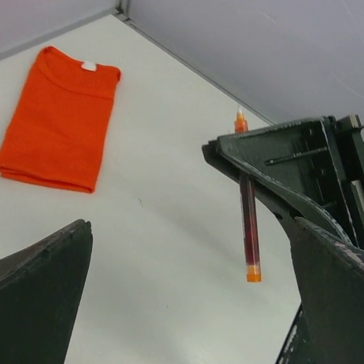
How far does the hand need to go straight ahead to be even with the pen at [247, 226]? Measure in centimetres. Leave out the unit.
3.8
Work out how far left or right the pen at [247, 226] is from the claw. Measure in centimetres. Leave out the unit. Count left as positive.
-3.7
